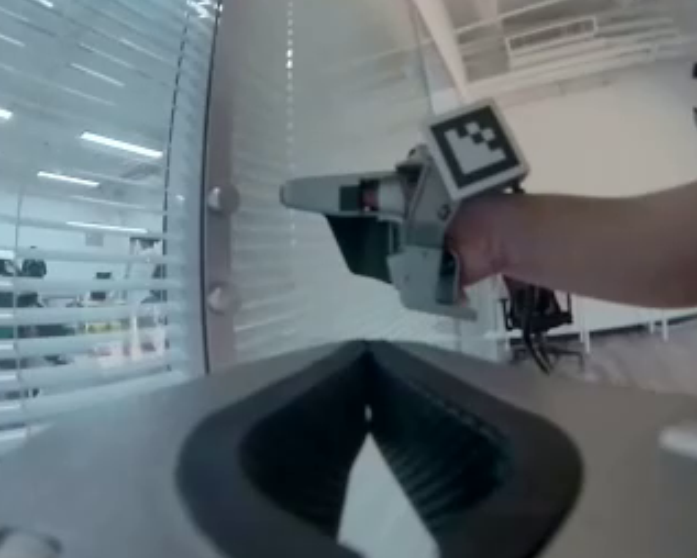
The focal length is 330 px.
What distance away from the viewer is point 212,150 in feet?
1.040

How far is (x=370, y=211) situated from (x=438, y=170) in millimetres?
60

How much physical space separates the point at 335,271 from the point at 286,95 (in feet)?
0.932

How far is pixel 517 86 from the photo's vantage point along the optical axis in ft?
8.221

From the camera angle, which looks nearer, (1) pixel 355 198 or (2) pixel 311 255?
(1) pixel 355 198

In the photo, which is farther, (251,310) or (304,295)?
(304,295)

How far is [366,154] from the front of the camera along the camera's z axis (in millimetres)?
659

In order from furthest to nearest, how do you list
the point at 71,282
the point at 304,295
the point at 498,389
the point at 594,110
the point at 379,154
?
the point at 594,110 → the point at 379,154 → the point at 304,295 → the point at 71,282 → the point at 498,389

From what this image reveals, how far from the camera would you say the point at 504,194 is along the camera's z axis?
228 mm

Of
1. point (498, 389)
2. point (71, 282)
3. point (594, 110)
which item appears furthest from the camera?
point (594, 110)

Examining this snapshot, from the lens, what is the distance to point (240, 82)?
34.9 cm

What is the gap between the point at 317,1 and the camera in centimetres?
49.8

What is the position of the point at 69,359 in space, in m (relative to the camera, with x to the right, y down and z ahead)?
(-0.208, 0.074, 0.218)

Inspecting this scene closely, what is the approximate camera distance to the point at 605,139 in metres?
2.390

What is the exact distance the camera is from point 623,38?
79.37 inches

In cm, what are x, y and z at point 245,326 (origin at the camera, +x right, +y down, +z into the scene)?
(-11.2, 5.4, 36.6)

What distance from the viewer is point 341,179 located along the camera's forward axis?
248 millimetres

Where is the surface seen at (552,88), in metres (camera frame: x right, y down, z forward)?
(1.971, -1.674, 2.481)

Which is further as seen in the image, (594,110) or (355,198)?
(594,110)

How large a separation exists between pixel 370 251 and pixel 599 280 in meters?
0.184

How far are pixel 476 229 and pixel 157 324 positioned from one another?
278 millimetres

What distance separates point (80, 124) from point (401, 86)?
36.46 inches

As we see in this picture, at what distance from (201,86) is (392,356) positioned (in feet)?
1.140
